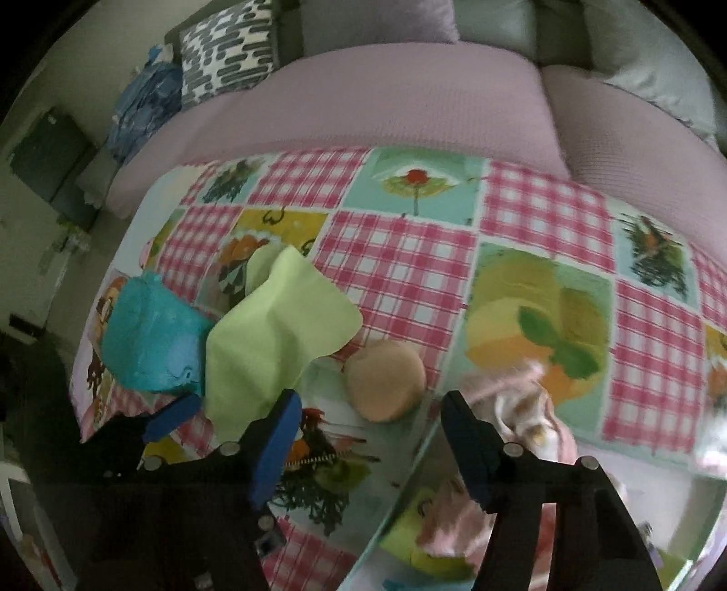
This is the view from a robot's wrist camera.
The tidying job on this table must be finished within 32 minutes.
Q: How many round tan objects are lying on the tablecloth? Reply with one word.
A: One
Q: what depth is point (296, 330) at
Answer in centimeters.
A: 19 cm
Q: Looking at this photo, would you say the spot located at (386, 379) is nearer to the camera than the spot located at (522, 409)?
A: no
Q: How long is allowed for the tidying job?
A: 32 minutes
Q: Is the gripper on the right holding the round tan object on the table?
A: No, the round tan object is lying on the tablecloth, clear of the gripper's jaws.
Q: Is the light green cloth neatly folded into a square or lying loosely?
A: It is lying loosely on the table, with an uneven outline.
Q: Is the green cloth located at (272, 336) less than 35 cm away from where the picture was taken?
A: yes
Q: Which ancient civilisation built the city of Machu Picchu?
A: The Inca civilisation built Machu Picchu.
